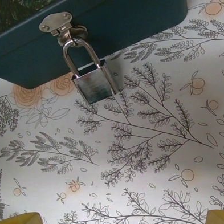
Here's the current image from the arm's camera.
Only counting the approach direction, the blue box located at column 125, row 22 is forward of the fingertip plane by 11 cm.
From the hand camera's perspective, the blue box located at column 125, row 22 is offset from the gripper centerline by 8 cm up.
